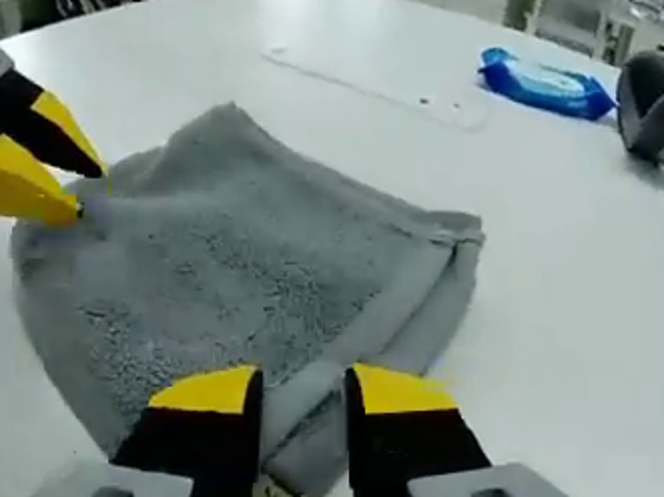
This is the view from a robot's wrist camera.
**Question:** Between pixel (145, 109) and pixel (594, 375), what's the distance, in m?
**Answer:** around 0.396 m

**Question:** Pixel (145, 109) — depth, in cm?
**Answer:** around 34.4 cm

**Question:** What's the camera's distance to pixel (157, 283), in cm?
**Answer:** around 15.5 cm

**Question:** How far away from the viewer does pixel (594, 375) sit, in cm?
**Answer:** around 18.3 cm

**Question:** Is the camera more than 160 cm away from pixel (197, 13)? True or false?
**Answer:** false

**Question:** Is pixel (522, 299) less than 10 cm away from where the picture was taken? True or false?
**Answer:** false

